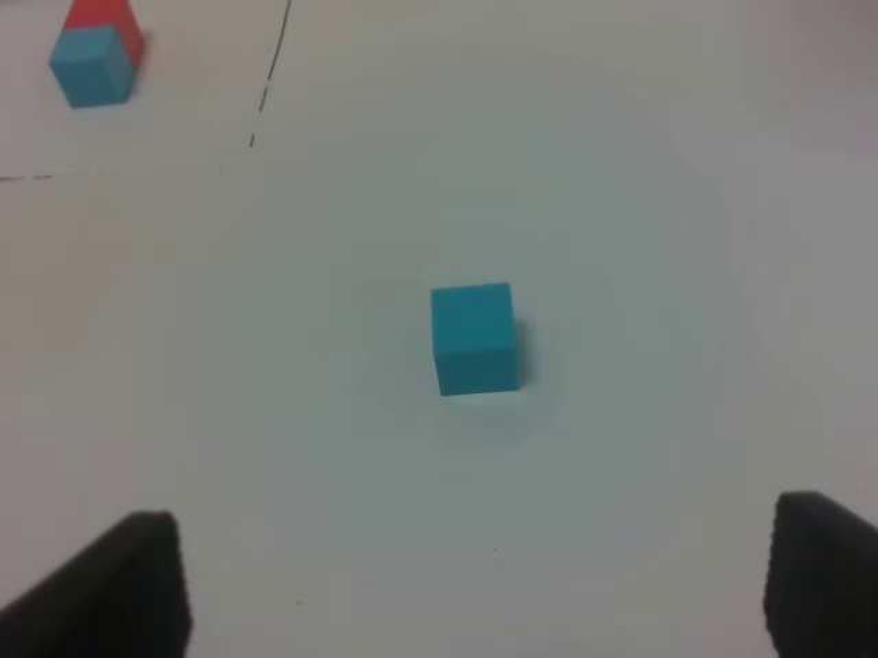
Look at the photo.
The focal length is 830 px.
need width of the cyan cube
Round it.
4 cm wide.
